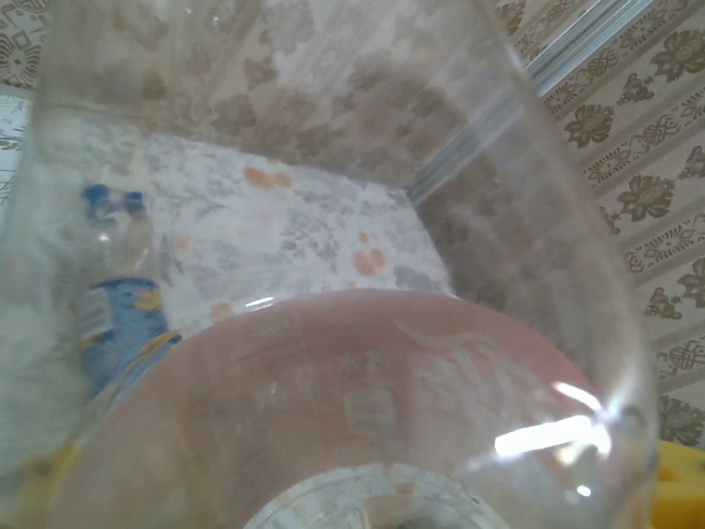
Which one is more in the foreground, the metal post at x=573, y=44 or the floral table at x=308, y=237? floral table
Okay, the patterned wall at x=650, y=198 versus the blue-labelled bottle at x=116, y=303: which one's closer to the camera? blue-labelled bottle
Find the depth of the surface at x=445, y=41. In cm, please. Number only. 57.5
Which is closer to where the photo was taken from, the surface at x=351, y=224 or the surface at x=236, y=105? surface at x=236, y=105
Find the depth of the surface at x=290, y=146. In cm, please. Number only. 63.8
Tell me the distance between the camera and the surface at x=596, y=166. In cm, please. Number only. 65.1
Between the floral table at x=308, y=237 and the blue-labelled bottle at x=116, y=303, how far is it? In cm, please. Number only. 28.8
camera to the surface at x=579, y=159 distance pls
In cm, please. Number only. 66.7
